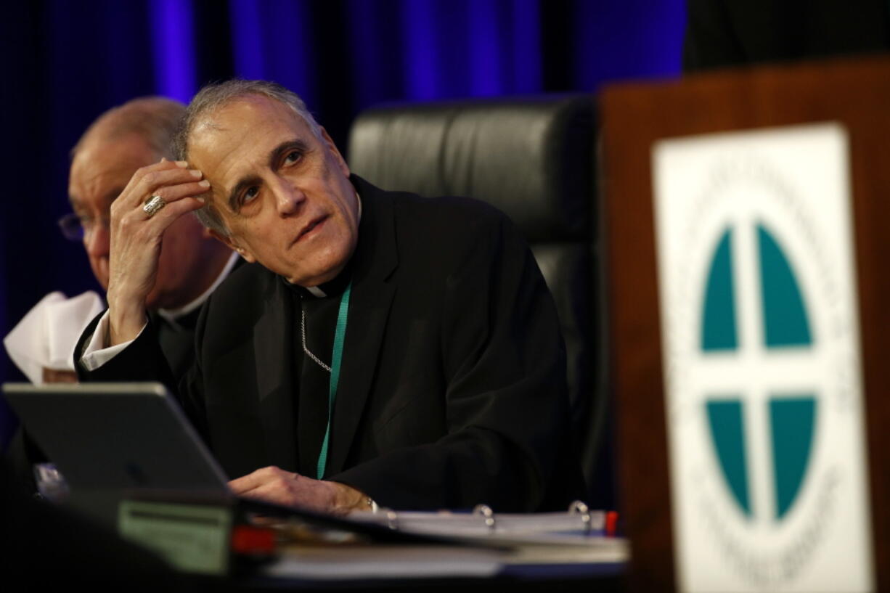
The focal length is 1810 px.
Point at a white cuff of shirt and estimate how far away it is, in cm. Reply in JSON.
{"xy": [99, 348], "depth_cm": 213.3}
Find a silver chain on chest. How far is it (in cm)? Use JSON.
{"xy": [304, 341], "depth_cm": 214.3}
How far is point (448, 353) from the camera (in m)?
2.035
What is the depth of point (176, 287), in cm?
256.5
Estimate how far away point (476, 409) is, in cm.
196.0
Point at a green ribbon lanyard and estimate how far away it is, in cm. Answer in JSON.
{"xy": [335, 376], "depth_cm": 206.2}
